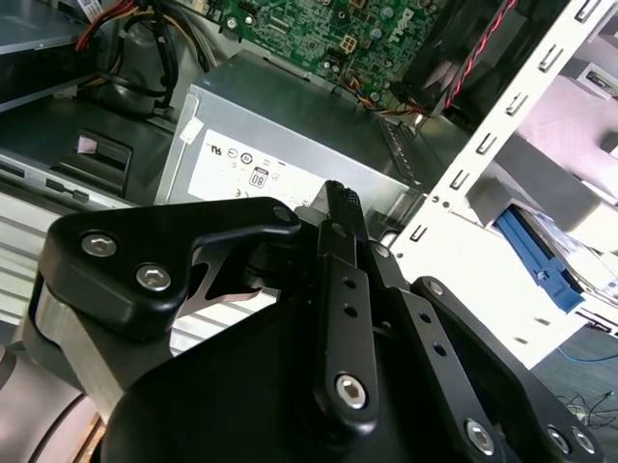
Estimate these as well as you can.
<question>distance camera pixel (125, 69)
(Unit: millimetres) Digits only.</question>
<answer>331</answer>
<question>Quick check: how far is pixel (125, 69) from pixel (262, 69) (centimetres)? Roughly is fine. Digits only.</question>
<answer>13</answer>
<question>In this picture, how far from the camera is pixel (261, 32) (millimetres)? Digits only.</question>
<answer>304</answer>
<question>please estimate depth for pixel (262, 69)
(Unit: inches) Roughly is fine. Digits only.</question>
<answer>12</answer>
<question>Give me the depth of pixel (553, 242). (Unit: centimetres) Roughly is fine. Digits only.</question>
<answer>31</answer>
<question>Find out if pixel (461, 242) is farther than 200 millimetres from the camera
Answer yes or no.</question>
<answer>yes</answer>
